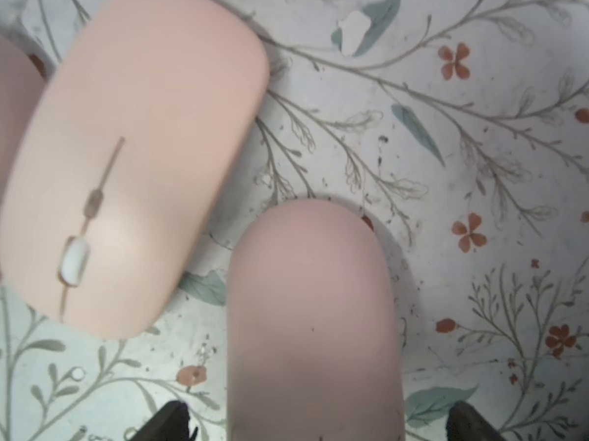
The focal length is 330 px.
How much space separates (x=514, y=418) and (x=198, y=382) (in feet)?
0.428

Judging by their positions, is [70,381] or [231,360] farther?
[70,381]

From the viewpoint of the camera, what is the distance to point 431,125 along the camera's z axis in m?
0.127

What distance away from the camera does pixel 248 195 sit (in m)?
0.127

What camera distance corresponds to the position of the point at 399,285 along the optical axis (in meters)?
0.128

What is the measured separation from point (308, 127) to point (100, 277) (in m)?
0.084

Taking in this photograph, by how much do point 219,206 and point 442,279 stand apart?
0.092 metres

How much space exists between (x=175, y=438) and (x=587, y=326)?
0.529ft

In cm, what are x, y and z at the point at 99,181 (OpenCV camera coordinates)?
(-5.6, -1.0, 10.1)

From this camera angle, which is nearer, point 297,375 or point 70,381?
point 297,375

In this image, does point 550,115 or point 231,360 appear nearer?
point 231,360

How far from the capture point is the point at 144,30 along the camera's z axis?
4.23 inches

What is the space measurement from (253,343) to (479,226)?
9.7 cm

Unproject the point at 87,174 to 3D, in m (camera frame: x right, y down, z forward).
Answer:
(-0.059, -0.012, 0.101)

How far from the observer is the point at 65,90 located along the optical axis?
103mm

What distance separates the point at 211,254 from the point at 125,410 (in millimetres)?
64

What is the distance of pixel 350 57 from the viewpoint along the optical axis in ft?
0.417

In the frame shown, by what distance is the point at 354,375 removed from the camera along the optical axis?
0.091 metres

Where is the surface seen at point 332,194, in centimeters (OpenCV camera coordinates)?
(1.5, -0.9, 12.7)

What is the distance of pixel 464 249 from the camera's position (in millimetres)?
128

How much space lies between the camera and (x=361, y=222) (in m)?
0.118
